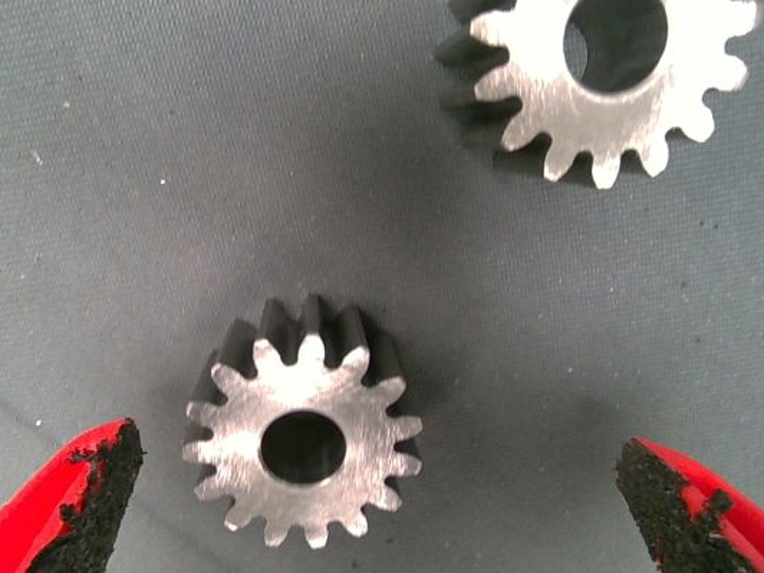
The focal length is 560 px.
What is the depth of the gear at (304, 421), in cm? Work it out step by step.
Actual span ≈ 3.9 cm
Edges: (188, 460), (403, 388)
Span in the image = √((403 − 188)² + (460 − 388)²) = 227 px
Depth = focal length × actual span / span in the image = 560 × 3.9 / 227 = 9.6 cm
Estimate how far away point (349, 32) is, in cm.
9.8
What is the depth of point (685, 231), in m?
0.111
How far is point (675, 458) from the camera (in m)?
0.087
